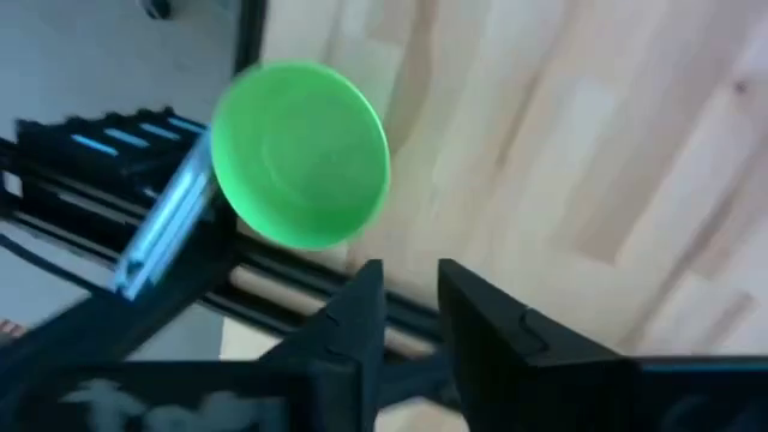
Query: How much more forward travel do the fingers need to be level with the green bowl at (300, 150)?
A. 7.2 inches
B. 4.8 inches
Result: A
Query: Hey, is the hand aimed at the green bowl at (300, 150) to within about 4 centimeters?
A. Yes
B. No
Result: B
